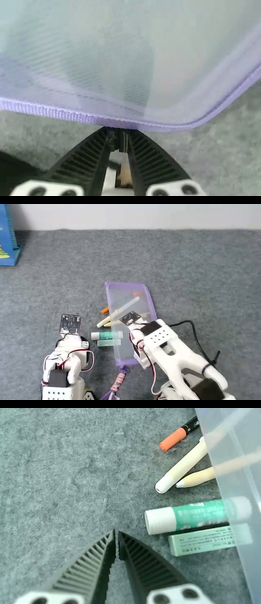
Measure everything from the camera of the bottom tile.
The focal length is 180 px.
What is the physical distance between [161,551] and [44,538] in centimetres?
9.8

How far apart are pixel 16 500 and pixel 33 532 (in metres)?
0.035

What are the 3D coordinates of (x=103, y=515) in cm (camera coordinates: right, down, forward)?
(-2.3, 0.9, 16.0)

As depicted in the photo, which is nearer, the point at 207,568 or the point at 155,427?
the point at 207,568

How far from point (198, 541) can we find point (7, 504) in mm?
163

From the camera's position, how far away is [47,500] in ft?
0.538

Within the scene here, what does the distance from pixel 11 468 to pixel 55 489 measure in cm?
4.8

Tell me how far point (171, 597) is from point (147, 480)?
0.112 metres

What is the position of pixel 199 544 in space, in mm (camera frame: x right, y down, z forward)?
(51, 28, 135)

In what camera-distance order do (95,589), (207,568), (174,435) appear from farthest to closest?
1. (174,435)
2. (207,568)
3. (95,589)

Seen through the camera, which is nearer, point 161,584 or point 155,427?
point 161,584

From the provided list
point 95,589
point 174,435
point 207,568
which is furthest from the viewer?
point 174,435

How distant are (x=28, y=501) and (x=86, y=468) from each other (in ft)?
0.191

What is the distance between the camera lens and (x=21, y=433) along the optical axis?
183 mm

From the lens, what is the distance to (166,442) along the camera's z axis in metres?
0.167

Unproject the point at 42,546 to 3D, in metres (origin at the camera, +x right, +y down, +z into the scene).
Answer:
(-0.073, 0.034, 0.154)

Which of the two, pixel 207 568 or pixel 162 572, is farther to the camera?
pixel 207 568

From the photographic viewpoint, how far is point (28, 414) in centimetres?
18.9

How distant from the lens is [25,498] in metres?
0.165

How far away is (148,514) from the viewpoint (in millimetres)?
141

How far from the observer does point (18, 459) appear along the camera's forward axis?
0.575 ft

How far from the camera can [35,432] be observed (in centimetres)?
18.3

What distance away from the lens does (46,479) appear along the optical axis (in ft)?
0.556
